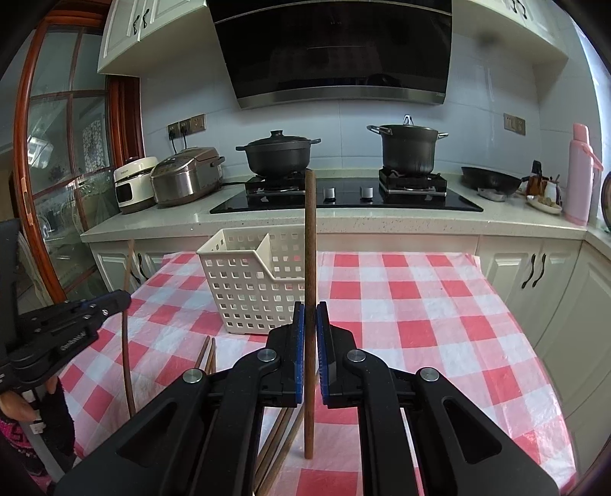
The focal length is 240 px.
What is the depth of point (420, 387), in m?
0.06
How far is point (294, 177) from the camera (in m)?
0.75
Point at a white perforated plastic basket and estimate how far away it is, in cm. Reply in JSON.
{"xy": [253, 267], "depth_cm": 28.1}
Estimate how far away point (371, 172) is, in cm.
99.3
